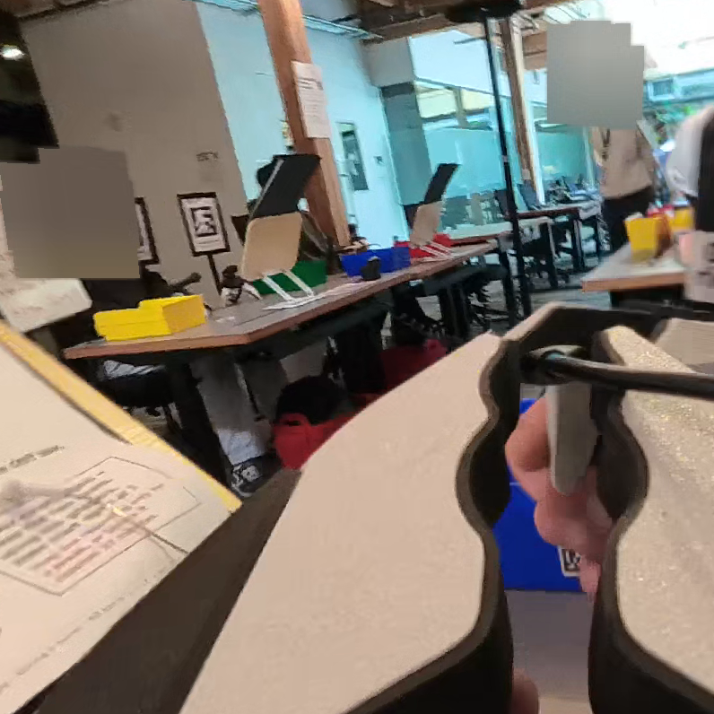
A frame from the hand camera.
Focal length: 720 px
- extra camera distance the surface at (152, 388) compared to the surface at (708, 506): 2.924 metres
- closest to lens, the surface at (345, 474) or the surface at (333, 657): The surface at (333, 657)
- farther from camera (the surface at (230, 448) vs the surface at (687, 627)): The surface at (230, 448)
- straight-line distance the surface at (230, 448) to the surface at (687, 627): 3.064 metres
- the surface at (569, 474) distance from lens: 0.200 metres
